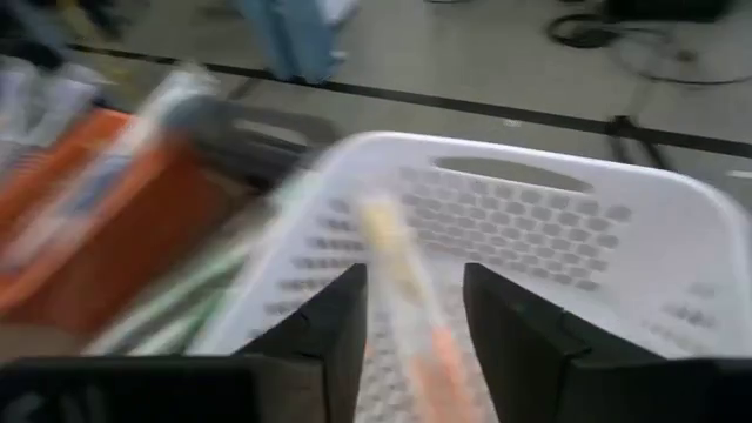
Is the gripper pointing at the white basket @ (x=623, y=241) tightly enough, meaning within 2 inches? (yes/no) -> No
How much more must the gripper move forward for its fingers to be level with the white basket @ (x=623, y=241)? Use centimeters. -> 4 centimeters
